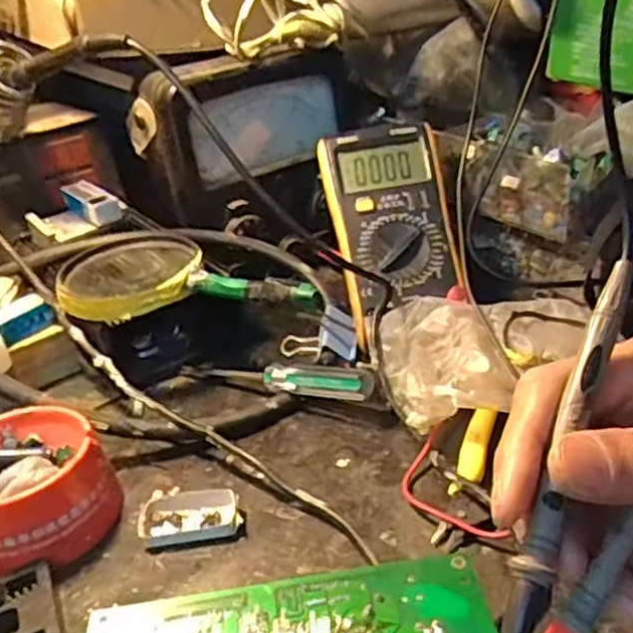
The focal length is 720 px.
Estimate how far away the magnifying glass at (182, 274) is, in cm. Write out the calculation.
Edges: (58, 305), (304, 284)
Real span: about 16.7 cm
Apparent span = sqrt((304 - 58)^2 + (305 - 284)^2) = 247 px
Distance = focal length * real span / apparent span = 720 * 16.7 / 247 = 48.7 cm
